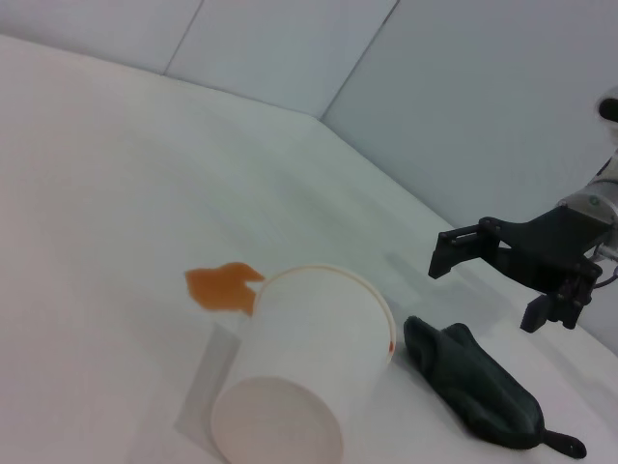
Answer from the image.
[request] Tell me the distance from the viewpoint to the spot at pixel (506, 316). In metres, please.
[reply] 0.658
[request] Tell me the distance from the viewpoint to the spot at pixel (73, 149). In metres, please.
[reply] 0.386
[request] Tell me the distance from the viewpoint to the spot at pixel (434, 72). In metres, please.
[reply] 0.892
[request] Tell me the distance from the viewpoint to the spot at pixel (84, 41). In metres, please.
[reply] 0.547
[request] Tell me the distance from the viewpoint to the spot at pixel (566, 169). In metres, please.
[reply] 0.821
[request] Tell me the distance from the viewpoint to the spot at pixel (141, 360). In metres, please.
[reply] 0.260
